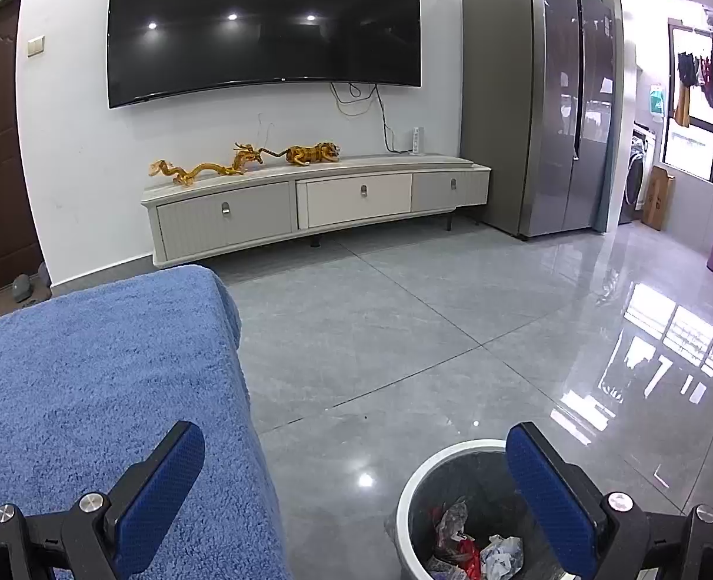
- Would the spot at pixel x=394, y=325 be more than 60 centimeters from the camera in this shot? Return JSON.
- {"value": true}
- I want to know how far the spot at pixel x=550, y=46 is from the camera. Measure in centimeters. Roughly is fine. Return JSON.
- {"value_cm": 142}
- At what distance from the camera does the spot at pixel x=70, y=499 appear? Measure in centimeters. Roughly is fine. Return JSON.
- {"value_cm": 15}
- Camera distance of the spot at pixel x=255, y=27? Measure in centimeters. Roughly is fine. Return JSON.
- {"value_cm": 128}
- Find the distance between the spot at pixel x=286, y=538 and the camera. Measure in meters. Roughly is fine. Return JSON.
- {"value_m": 0.55}
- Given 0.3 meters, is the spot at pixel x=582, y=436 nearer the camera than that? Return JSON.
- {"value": false}
